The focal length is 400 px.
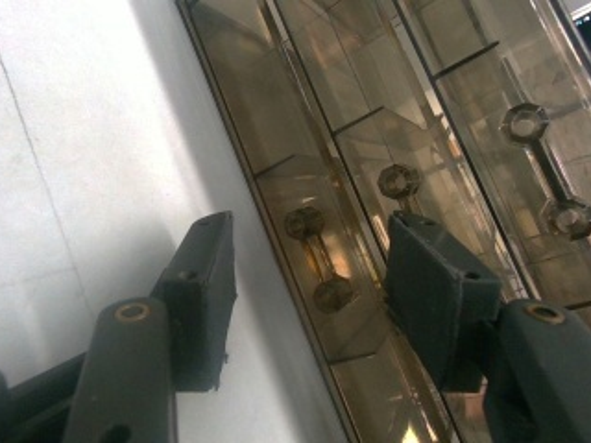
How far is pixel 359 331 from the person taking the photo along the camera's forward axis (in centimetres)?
13.3

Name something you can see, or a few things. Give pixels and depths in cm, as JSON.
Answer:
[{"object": "box", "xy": [438, 111], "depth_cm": 11.4}, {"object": "small drawer handle", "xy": [318, 257], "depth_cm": 13.6}]

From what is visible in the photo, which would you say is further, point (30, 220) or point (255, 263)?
point (255, 263)

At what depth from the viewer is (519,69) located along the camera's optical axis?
0.104 m

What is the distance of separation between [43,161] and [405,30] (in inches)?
4.00

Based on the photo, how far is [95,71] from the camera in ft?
0.350

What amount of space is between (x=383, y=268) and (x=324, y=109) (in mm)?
54

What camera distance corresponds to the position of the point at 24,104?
0.086 metres

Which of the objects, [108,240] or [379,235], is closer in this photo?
[108,240]

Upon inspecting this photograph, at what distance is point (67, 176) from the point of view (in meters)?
0.089

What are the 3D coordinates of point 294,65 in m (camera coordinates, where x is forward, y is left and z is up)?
(0.134, 0.000, 0.052)

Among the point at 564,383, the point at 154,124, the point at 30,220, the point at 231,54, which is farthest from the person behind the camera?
the point at 231,54

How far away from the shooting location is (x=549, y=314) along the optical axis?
6.6 cm

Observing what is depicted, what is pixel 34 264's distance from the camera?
0.249 ft

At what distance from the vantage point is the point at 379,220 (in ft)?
0.412

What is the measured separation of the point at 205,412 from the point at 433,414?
0.072 metres

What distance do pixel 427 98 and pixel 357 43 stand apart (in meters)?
0.028

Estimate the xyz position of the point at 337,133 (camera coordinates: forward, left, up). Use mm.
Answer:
(129, -13, 28)
